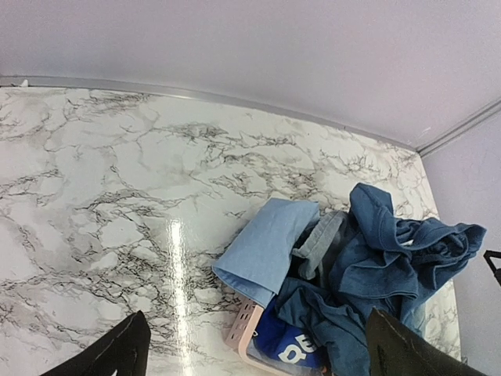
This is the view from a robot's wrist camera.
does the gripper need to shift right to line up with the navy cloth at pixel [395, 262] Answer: yep
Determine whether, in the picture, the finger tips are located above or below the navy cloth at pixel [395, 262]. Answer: below
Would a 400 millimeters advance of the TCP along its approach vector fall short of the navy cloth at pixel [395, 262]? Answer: nope
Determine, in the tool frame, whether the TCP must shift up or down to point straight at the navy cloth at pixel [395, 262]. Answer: down
